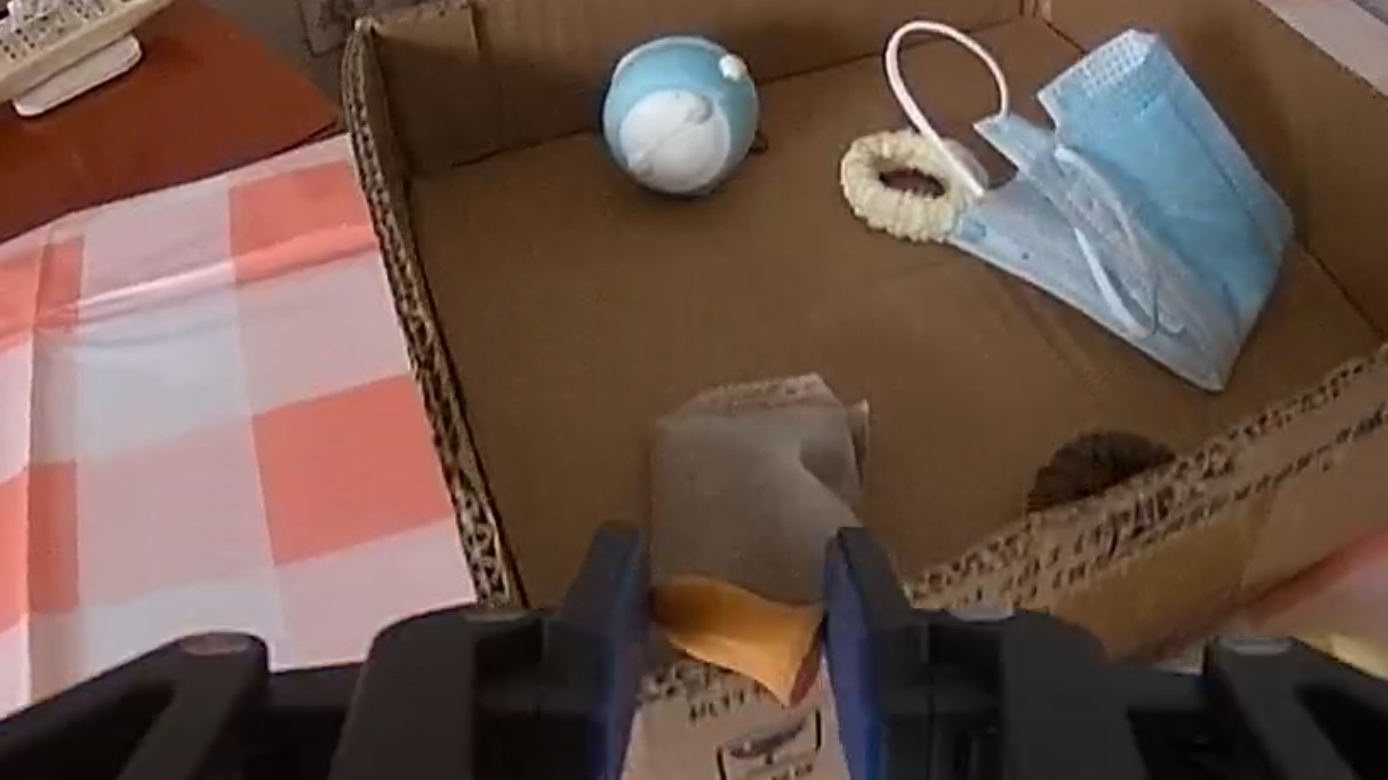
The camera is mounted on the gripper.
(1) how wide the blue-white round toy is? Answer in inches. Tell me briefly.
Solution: Somewhere near 1.8 inches.
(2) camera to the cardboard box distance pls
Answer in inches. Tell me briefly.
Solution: I'd say 13.8 inches.
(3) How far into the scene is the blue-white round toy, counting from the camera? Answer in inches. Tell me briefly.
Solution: 14.1 inches or so.
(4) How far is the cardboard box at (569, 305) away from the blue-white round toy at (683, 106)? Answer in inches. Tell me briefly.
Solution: 2.5 inches or so.
